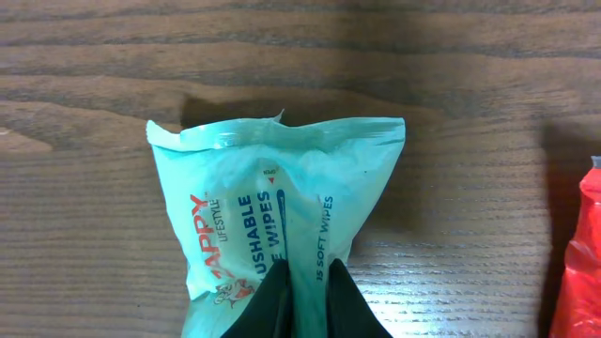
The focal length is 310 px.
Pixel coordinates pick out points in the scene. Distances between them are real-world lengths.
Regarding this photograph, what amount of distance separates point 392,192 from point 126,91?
0.377 ft

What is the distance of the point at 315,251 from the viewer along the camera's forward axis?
0.314 ft

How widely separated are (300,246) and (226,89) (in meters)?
0.07

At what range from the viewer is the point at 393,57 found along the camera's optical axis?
0.11 m

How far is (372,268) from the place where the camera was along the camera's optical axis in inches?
4.54

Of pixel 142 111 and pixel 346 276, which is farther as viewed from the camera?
pixel 142 111

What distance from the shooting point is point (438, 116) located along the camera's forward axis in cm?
10.9

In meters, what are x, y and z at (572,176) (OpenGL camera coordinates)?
(0.093, -0.002, -0.104)

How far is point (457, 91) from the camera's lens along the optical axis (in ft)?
0.35

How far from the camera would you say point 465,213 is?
0.11m

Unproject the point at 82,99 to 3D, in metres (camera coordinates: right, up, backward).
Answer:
(-0.094, 0.030, -0.129)

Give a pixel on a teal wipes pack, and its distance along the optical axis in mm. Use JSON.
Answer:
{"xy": [272, 178], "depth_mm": 109}

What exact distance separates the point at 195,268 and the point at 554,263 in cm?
13.0

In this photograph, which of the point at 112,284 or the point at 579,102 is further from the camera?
the point at 112,284

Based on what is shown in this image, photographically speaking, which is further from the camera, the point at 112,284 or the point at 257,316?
the point at 112,284

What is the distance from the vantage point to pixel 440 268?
11.2 centimetres

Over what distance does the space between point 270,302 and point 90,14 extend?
138mm

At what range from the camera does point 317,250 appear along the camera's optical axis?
96 millimetres
